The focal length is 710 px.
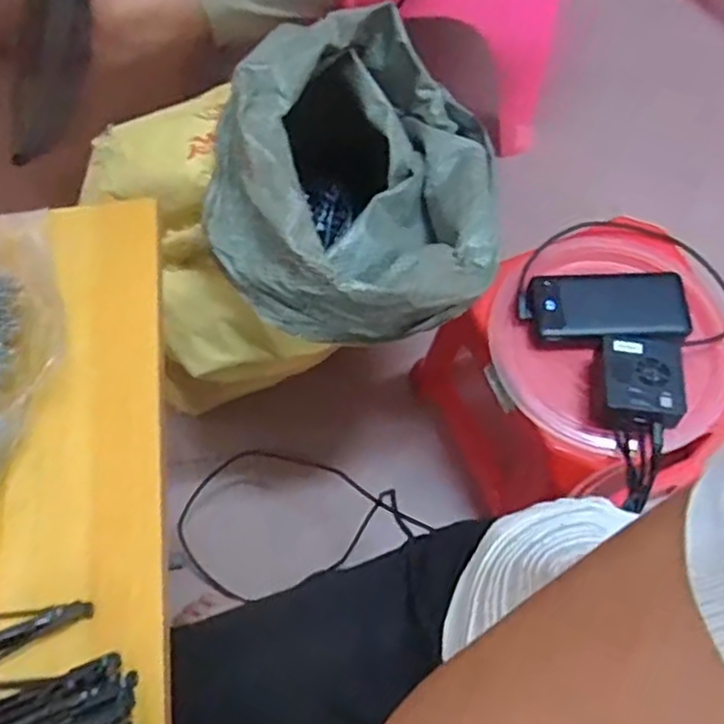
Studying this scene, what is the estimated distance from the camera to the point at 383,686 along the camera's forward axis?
489 mm

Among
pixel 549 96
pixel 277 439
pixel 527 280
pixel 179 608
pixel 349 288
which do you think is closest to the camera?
pixel 349 288

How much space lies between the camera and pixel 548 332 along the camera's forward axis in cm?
70.1

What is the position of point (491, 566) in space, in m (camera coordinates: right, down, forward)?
(0.075, 0.118, 0.412)

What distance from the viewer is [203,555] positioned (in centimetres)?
88.5

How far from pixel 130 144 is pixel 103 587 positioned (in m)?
0.452

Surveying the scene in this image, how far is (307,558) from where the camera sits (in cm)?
91.8

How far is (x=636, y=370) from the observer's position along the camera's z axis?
2.153ft

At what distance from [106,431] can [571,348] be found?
45.7cm

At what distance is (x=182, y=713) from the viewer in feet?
1.538

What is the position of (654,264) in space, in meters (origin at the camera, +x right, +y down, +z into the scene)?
(0.308, -0.102, 0.746)

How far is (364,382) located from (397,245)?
1.025ft

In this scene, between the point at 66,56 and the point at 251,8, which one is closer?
the point at 251,8

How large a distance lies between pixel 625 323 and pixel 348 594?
0.388 meters

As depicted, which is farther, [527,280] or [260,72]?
[527,280]

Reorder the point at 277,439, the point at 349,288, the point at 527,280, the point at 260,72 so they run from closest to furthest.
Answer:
the point at 349,288 → the point at 260,72 → the point at 527,280 → the point at 277,439

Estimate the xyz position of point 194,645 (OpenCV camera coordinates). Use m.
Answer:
(-0.114, 0.194, 0.485)

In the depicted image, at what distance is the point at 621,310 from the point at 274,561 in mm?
520

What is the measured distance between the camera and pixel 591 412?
2.264 ft

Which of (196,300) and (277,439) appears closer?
(196,300)

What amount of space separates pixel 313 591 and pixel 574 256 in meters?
0.461

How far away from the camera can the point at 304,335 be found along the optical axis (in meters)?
0.609

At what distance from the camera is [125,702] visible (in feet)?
1.233
